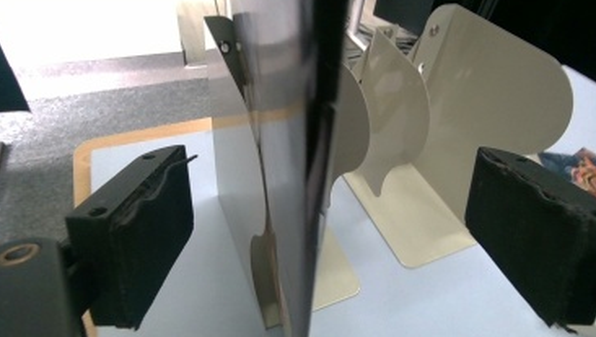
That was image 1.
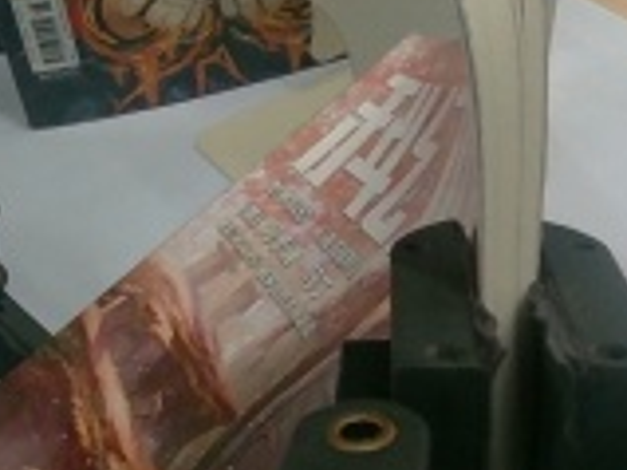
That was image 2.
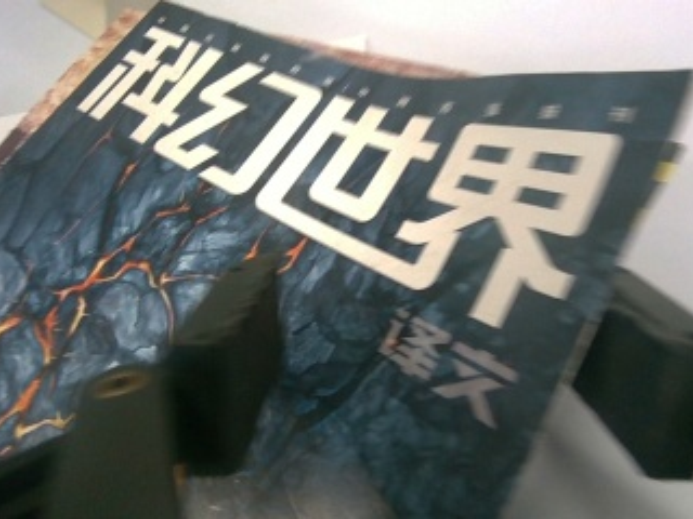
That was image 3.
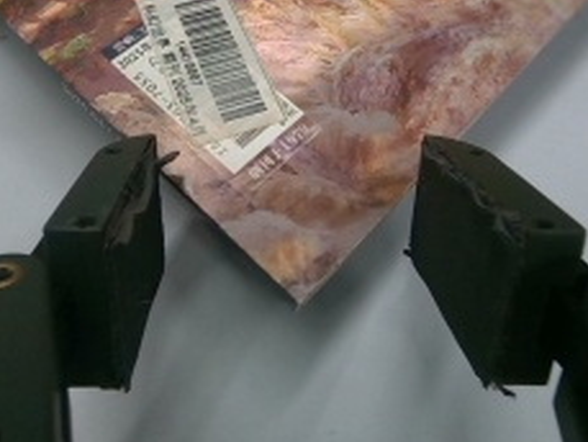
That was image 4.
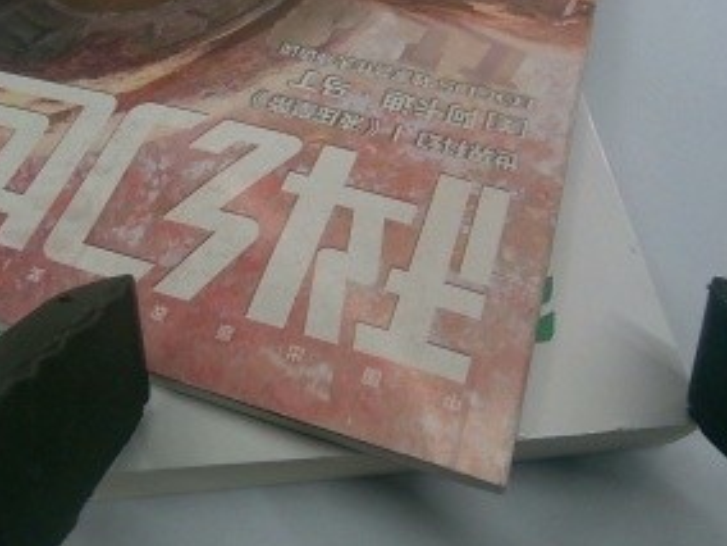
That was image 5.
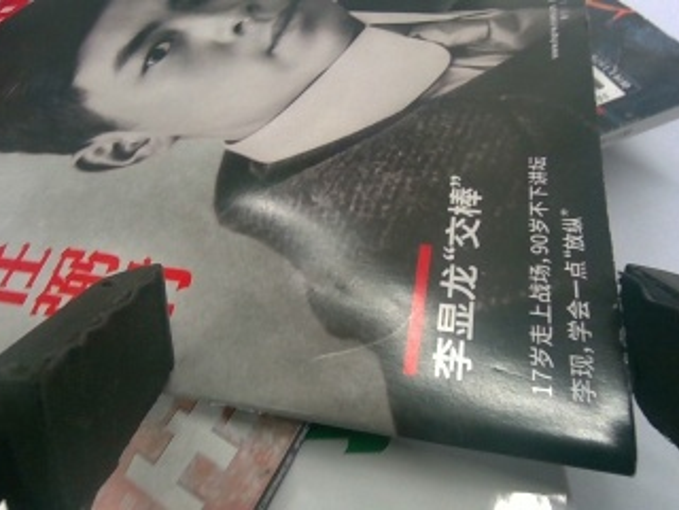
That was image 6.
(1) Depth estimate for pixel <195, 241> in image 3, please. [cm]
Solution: ~13.1 cm
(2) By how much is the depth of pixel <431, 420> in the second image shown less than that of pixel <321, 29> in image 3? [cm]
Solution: 12.3 cm
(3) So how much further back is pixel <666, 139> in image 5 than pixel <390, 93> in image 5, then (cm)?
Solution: ~3.3 cm
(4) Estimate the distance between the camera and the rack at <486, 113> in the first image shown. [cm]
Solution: ~29.4 cm
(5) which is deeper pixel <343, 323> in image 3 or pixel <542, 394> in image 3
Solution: pixel <343, 323> in image 3
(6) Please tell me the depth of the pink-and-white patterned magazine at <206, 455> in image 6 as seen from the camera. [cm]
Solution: ~9.9 cm
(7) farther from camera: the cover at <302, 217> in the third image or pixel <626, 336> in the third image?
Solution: the cover at <302, 217> in the third image
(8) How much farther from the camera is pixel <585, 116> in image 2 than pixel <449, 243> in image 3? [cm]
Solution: 28.6 cm
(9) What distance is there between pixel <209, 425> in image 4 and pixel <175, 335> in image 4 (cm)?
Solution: ~1.8 cm
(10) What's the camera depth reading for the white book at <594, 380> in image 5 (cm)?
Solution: ~9.7 cm
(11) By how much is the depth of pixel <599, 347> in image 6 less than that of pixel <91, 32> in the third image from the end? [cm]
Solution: 3.4 cm
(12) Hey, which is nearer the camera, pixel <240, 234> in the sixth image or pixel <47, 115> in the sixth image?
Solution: pixel <240, 234> in the sixth image
